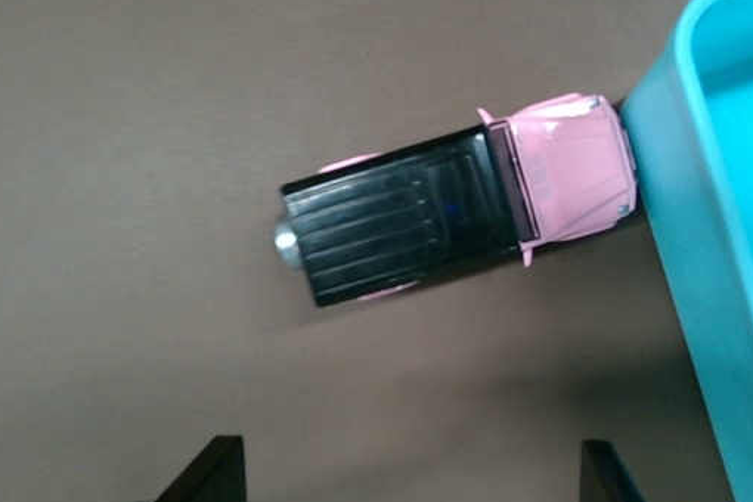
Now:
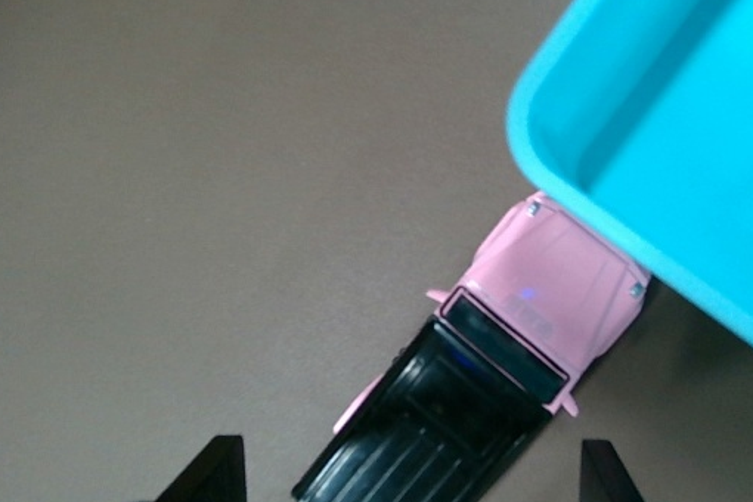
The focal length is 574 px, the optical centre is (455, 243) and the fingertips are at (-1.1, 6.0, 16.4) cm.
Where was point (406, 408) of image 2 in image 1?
[421, 177]
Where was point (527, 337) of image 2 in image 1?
[529, 191]
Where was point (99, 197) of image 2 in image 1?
out of view
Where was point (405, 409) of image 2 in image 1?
[419, 178]
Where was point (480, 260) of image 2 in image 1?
[528, 114]
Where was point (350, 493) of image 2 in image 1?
[331, 215]
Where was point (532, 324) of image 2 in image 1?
[538, 183]
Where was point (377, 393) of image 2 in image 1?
[402, 153]
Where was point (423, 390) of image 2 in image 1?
[442, 172]
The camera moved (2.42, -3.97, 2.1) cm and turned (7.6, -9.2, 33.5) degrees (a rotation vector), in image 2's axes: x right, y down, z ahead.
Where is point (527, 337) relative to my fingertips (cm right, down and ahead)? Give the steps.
In image 1: (529, 191)
Lens distortion: small
Without the rotation = (529, 191) rotated by (-7.6, 9.2, -33.5) degrees = (599, 203)
Parallax in y = 203 − 337 = -134 px
Pixels from centre = 203 − 243 = -40 px
Depth = (focal length × move down − pixels from centre × move ahead) / parallax = (574 × (-3.97) − (-40) × 2.1) / (-134) = (-2278.78 − (-84)) / (-134) = -2194.78 / (-134) = 16.4 cm
Right of the camera = (x − centre x) × depth / focal length = (527 − 455) × 16.4 / 574 = 2.1 cm
Down from the camera = (y − centre y) × depth / focal length = (337 − 243) × 16.4 / 574 = 2.7 cm
From the fingertips = (right, down, depth) − fingertips = (2.1, 2.7, 16.4) − (-1.1, 6.0, 16.4) = (3.2, -3.3, 0.0) cm
If I closed now, would that point be between the fingertips? no
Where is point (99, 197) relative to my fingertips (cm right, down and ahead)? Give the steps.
In image 1: out of view, so can't triangulate
Depth by eye ≈ 22.2 cm
Right of the camera = (x − centre x) × depth / focal length = (99 − 455) × 22.2 / 574 = -13.8 cm
Down from the camera = (y − centre y) × depth / focal length = (197 − 243) × 22.2 / 574 = -1.8 cm
From the fingertips = (right, down, depth) − fingertips = (-13.8, -1.8, 22.2) − (-1.1, 6.0, 16.4) = (-12.7, -7.8, 5.8) cm
If I closed now, would that point be between the fingertips? no
